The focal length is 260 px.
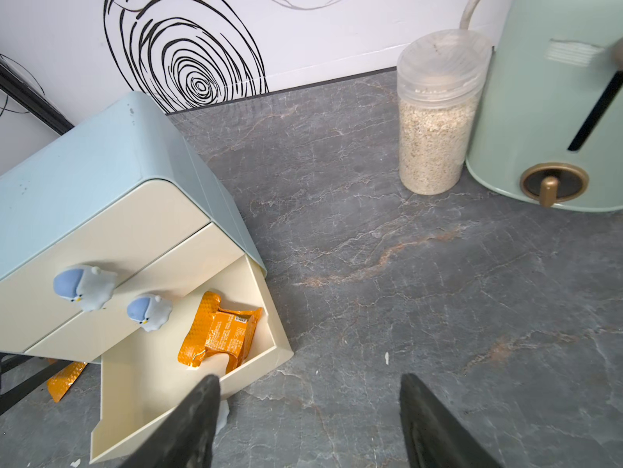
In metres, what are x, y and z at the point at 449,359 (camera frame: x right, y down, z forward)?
(0.110, 0.093, 0.210)

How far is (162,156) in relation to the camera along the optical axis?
0.578 feet

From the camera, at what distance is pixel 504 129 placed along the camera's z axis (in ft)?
0.665

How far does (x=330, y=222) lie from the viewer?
1.001 ft

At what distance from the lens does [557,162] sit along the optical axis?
0.629ft

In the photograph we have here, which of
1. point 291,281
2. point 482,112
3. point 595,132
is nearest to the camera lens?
point 595,132

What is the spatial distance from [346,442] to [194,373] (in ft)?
0.519

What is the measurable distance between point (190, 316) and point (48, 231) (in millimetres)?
161

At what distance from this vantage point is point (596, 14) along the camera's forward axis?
0.133 meters

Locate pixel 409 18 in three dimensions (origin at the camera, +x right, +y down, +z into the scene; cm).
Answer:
(14.7, -30.2, 39.3)

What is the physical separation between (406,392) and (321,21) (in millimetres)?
492

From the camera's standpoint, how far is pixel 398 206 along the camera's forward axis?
11.39 inches

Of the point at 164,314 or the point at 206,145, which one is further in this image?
the point at 206,145

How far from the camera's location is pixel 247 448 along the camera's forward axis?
0.222 metres

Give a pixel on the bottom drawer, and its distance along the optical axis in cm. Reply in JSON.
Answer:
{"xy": [268, 360], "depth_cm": 21.7}

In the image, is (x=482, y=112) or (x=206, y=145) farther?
(x=206, y=145)

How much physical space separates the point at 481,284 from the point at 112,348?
1.177 feet

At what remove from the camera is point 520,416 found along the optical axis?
18.3cm
